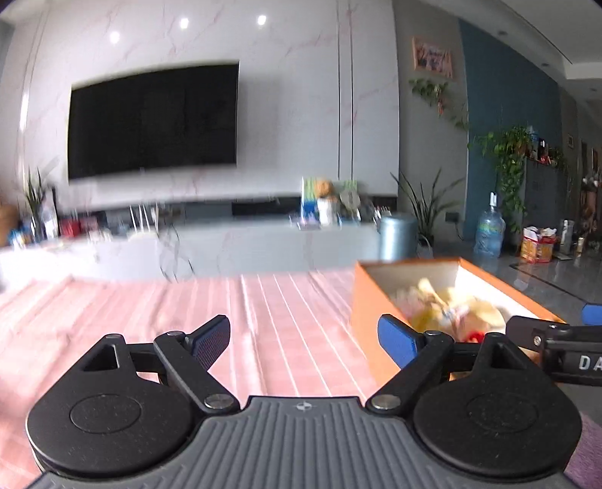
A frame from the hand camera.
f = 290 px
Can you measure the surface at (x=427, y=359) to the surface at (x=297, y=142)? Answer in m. 1.82 metres
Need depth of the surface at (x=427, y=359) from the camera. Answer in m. The camera is 0.07 metres from the surface at (x=427, y=359).
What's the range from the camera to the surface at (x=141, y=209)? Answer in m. Estimated at 1.61 metres.
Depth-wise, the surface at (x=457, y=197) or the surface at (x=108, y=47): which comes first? The surface at (x=108, y=47) is closer to the camera.
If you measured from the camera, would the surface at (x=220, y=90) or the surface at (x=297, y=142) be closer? Should be the surface at (x=220, y=90).
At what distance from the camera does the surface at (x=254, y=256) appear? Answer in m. 1.62 metres, roughly.
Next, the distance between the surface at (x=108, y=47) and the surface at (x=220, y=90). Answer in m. It's about 1.01 metres.
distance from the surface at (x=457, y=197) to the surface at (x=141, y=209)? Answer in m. Close to 2.40 metres.
